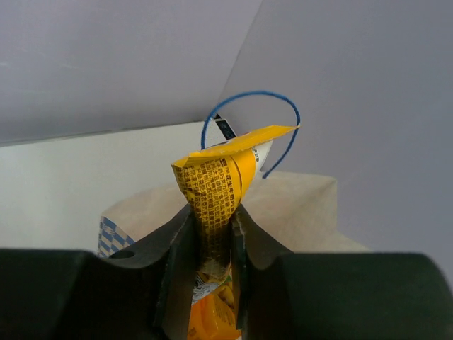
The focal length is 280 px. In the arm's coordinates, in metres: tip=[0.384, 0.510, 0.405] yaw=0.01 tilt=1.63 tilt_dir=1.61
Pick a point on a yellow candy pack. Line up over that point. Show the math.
Yellow candy pack: at (214, 177)
Going straight down, the gripper lands at: (215, 205)
Gap right in the image ≈ -0.012 m
Gap up in the image ≈ -0.015 m (measured parallel to the ground, though from here the point appears above the landing spot)
Image right, in the arm's axes = (cos(yaw), sin(yaw)) = (cos(0.01), sin(0.01)) = (1.000, 0.010)
Image up, in the arm's axes = (-sin(yaw), cos(yaw)) = (-0.010, 1.000)
Move = gap right × image right + gap up × image up = -0.012 × (1.000, 0.010) + (-0.015) × (-0.010, 1.000) = (-0.012, -0.015) m
New position = tip + move = (0.384, 0.510) + (-0.012, -0.015) = (0.372, 0.495) m
Length of the move = √((-0.012)² + (-0.015)²) = 0.019 m
Lined up to begin with (within 0.02 m)? 0.019 < 0.02, so yes
